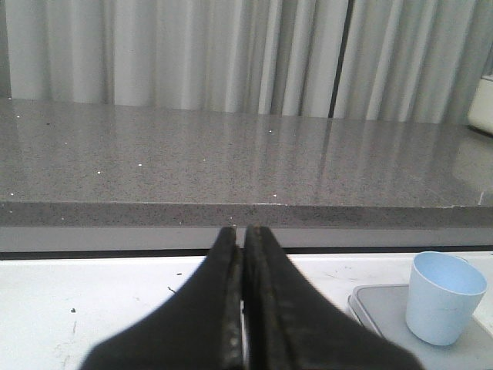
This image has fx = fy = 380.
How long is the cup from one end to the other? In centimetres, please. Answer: 10.2
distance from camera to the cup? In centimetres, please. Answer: 39.9
